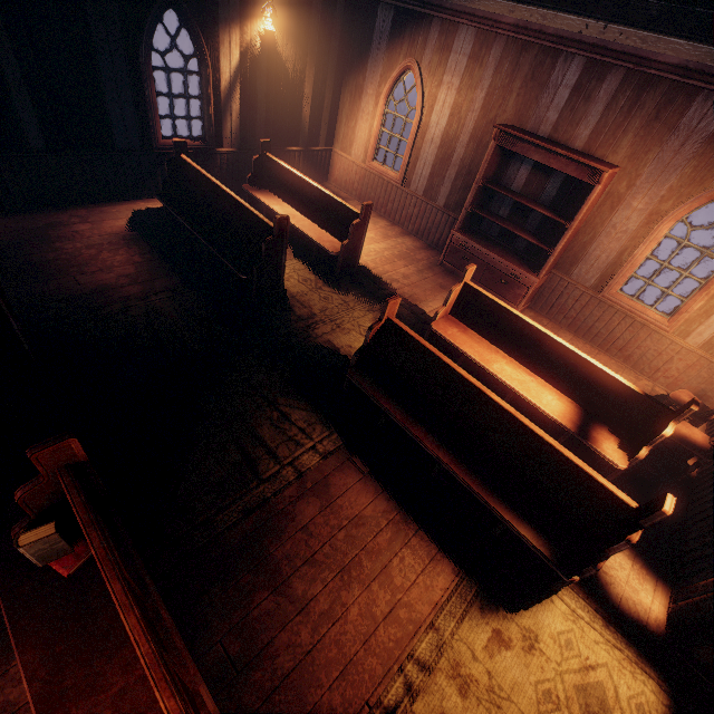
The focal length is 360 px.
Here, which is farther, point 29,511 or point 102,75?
point 102,75

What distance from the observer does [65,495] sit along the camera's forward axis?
7.70 feet

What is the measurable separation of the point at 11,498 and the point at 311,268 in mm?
4930

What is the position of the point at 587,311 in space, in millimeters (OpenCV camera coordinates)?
(4250, -834, 6586)

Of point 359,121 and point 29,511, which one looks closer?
point 29,511

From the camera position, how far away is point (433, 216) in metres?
8.07

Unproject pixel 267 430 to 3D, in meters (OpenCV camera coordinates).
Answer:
(-0.98, 0.80, 3.90)

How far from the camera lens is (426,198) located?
26.4 ft

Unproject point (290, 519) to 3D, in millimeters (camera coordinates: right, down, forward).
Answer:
(-618, 1512, 3326)

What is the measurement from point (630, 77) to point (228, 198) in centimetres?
613

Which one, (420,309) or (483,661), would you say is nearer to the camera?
(483,661)

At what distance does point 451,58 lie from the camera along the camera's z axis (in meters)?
6.66

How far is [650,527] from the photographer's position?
4.13 metres

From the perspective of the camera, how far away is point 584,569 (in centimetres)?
302

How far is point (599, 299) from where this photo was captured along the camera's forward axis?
20.9 ft

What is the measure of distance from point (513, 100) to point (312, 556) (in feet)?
24.9

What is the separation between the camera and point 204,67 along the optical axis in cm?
638

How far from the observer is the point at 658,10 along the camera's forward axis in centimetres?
473

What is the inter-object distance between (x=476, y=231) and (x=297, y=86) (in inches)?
198

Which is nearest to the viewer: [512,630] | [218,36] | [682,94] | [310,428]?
[512,630]

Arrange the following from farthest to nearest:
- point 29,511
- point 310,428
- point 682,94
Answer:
point 682,94 > point 310,428 > point 29,511

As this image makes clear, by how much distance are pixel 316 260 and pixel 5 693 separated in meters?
6.13

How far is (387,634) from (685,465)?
14.6ft
